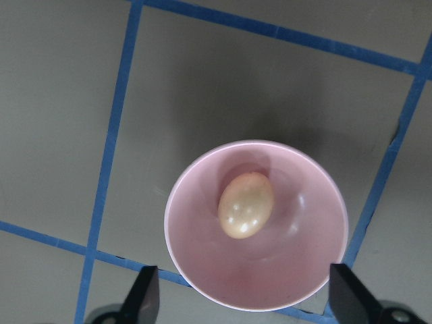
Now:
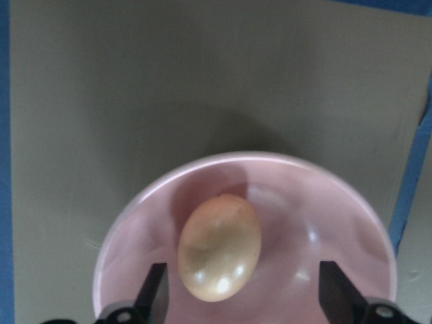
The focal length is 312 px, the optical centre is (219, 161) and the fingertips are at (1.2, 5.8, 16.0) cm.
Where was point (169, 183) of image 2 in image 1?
[218, 153]
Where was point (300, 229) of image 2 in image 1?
[297, 200]
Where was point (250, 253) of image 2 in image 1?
[264, 211]
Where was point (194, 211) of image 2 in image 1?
[232, 180]
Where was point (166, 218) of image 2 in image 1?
[213, 179]
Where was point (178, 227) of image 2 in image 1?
[220, 188]
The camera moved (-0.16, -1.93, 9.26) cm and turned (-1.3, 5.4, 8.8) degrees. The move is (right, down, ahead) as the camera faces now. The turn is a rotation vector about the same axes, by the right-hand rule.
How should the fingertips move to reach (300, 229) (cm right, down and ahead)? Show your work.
Match in image 1: (297, 200)
Lens distortion: small
Without the rotation = (297, 200) rotated by (1.3, -5.4, -8.8) degrees = (271, 182)
Disparity in y = 182 − 229 = -47 px
Pixels from centre = 182 − 161 = 21 px
Depth = (focal length × move down − pixels from centre × move ahead) / disparity = (312 × (-1.93) − 21 × 9.26) / (-47) = (-602.16 − 194.46) / (-47) = -796.62 / (-47) = 16.9 cm
Right of the camera = (x − centre x) × depth / focal length = (300 − 219) × 16.9 / 312 = 4.4 cm
Down from the camera = (y − centre y) × depth / focal length = (229 − 161) × 16.9 / 312 = 3.7 cm
From the fingertips = (right, down, depth) − fingertips = (4.4, 3.7, 16.9) − (1.2, 5.8, 16.0) = (3.2, -2.1, 0.9) cm
Between the fingers? no
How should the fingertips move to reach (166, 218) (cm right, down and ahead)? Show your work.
Match in image 1: (213, 179)
Lens distortion: small
Without the rotation = (213, 179) rotated by (1.3, -5.4, -8.8) degrees = (186, 175)
Disparity in y = 175 − 218 = -43 px
Pixels from centre = 175 − 161 = 14 px
Depth = (focal length × move down − pixels from centre × move ahead) / disparity = (312 × (-1.93) − 14 × 9.26) / (-43) = (-602.16 − 129.64) / (-43) = -731.8 / (-43) = 17.0 cm
Right of the camera = (x − centre x) × depth / focal length = (166 − 219) × 17.0 / 312 = -2.9 cm
Down from the camera = (y − centre y) × depth / focal length = (218 − 161) × 17.0 / 312 = 3.1 cm
From the fingertips = (right, down, depth) − fingertips = (-2.9, 3.1, 17.0) − (1.2, 5.8, 16.0) = (-4.1, -2.7, 1.0) cm
Between the fingers? no
